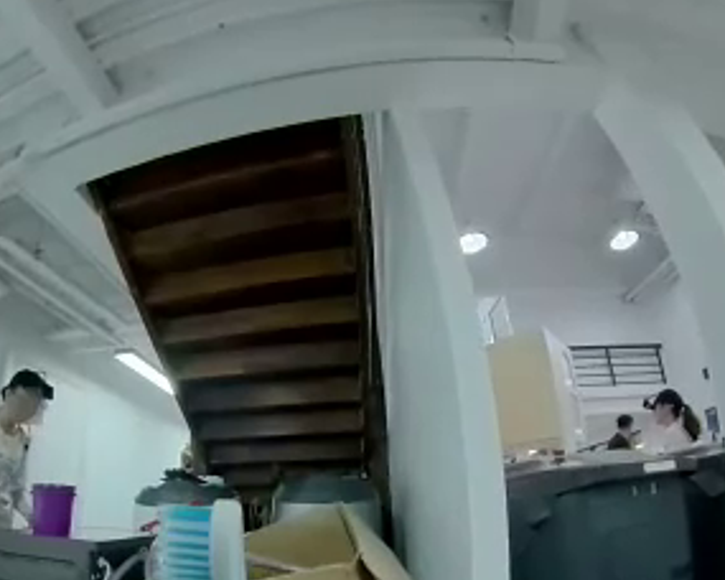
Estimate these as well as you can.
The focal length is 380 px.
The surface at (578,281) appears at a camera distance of 7.4 metres.
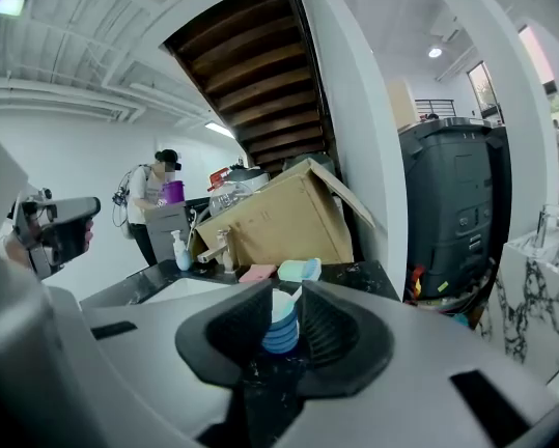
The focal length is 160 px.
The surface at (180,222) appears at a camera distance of 0.8 metres.
